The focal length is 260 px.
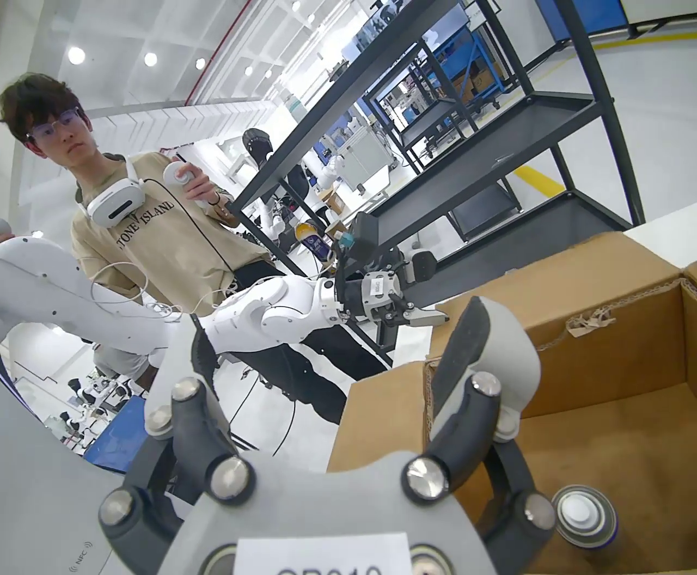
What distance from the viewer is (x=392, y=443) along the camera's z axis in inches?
10.16

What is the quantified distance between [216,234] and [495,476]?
827 millimetres

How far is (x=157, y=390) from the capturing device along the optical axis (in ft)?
0.273

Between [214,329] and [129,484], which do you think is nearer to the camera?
[129,484]

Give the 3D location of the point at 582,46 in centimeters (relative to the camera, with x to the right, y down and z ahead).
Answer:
(42.6, -42.3, 39.4)

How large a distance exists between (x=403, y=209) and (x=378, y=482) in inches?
29.02

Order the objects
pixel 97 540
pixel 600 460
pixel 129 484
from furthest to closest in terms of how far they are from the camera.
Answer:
pixel 97 540 → pixel 600 460 → pixel 129 484

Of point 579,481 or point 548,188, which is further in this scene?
point 548,188

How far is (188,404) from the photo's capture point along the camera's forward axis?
74 mm

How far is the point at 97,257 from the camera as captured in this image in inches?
29.84

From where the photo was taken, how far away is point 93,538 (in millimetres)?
317

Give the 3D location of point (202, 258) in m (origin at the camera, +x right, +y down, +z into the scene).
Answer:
(-0.387, -0.077, 0.743)

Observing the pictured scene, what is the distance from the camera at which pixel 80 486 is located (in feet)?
1.115

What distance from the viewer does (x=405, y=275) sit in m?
0.422

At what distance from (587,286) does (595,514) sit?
17.2 centimetres

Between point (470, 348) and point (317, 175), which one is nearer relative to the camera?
point (470, 348)

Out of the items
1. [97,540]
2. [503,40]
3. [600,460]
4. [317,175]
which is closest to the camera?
[600,460]

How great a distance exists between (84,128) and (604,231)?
1416 mm

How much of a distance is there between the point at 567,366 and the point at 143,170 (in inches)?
40.24

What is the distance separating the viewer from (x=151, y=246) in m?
0.728

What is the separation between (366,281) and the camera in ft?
1.284

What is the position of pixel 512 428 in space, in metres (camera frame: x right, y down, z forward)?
(0.049, 0.041, 0.073)

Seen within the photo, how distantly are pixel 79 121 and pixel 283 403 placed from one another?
155.9cm
